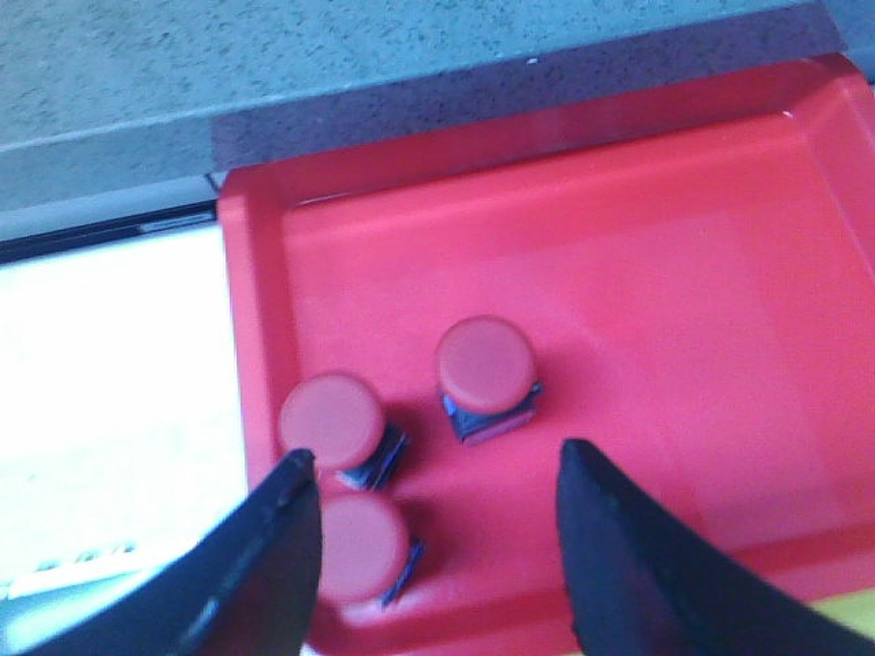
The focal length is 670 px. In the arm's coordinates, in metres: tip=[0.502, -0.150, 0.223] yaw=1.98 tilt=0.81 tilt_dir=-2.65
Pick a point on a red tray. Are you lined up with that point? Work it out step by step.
Red tray: at (656, 246)
Where the gripper would land, going straight down: (489, 582)
Error right in the image ≈ 0.093 m
Error up in the image ≈ 0.157 m
Image right, in the arm's axes = (cos(yaw), sin(yaw)) = (cos(1.98), sin(1.98)) = (-0.398, 0.917)
Image up, in the arm's axes = (-sin(yaw), cos(yaw)) = (-0.917, -0.398)
Move = error right · image right + error up · image up = 0.093 · (-0.398, 0.917) + 0.157 · (-0.917, -0.398) = (-0.181, 0.023) m
New position = tip + move = (0.502, -0.150) + (-0.181, 0.023) = (0.321, -0.127) m
Length of the move = √((-0.181)² + 0.023²) = 0.182 m
Lined up (within 0.02 m)? 0.182 ≥ 0.02, so no
